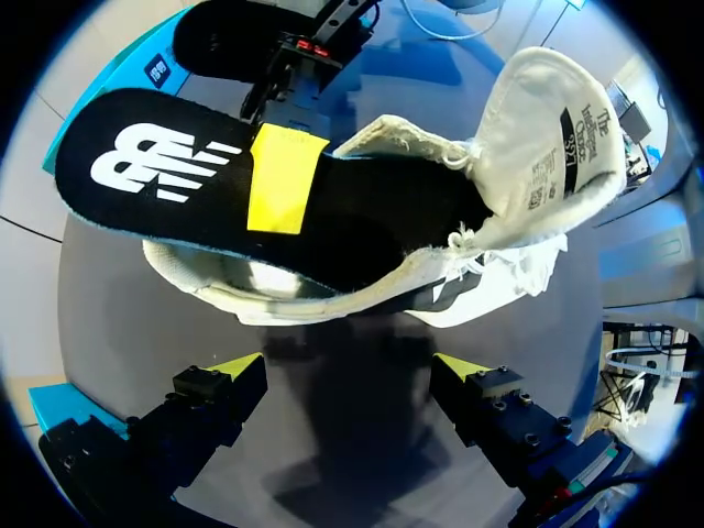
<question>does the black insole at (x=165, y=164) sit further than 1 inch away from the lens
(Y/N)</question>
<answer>Y</answer>
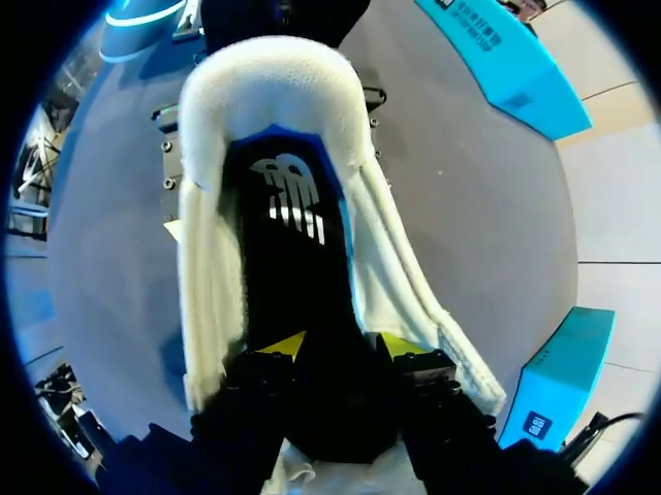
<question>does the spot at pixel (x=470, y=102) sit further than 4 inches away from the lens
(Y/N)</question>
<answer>Y</answer>
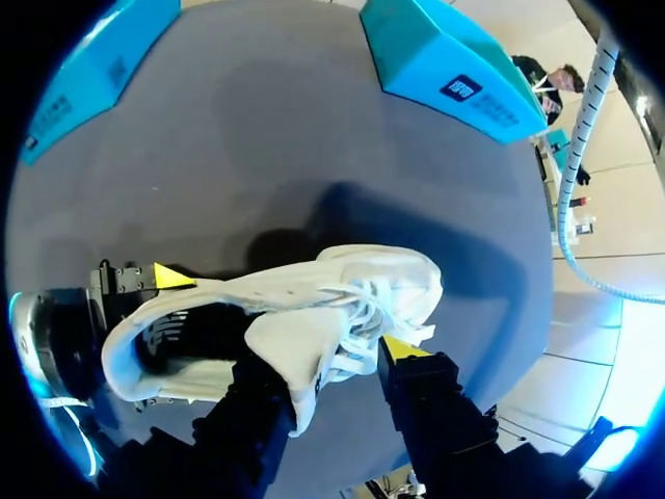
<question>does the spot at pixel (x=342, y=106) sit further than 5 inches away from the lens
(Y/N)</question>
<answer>Y</answer>
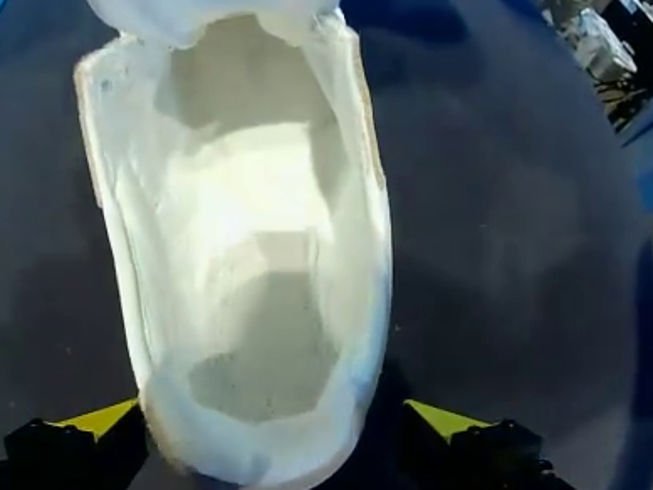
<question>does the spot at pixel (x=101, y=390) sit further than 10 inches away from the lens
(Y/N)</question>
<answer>N</answer>
